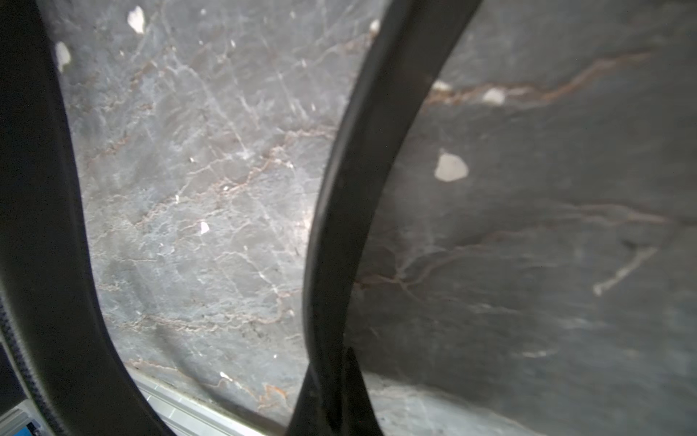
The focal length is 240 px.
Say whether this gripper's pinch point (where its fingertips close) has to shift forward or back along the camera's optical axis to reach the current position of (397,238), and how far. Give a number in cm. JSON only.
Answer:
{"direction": "back", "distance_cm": 1.9}

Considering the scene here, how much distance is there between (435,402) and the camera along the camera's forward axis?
9.2cm

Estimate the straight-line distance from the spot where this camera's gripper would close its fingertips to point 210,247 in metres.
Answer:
0.07

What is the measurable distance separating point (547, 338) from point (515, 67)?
68 millimetres

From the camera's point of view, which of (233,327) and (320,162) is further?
(233,327)

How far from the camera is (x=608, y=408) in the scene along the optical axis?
7.0 centimetres

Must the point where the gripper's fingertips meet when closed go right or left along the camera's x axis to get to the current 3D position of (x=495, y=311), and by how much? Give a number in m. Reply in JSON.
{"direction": "right", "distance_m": 0.046}

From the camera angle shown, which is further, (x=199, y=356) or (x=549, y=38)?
(x=199, y=356)

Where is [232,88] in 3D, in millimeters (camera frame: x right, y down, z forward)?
(-34, -39, 80)

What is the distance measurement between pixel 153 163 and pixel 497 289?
0.14 m

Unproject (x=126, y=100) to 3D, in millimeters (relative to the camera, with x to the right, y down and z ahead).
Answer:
(-85, -44, 98)

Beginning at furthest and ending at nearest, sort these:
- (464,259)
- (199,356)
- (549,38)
(199,356) → (464,259) → (549,38)

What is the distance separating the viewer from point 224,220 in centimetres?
10.1

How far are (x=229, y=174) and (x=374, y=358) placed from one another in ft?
0.28

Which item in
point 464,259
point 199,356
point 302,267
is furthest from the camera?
point 199,356

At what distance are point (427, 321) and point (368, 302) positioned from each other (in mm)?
20

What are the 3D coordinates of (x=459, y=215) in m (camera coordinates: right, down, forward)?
(0.034, -0.001, 0.067)

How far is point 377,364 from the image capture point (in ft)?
0.32

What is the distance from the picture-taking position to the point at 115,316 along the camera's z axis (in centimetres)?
17.3

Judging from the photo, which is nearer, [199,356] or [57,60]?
[57,60]

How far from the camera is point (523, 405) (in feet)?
0.26

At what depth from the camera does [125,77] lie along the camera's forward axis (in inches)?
3.72

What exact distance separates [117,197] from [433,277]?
0.15 meters

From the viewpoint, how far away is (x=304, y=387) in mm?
71

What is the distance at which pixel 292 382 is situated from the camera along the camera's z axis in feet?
0.40

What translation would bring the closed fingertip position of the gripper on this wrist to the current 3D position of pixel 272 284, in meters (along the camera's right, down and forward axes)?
(-0.028, -0.025, 0.008)
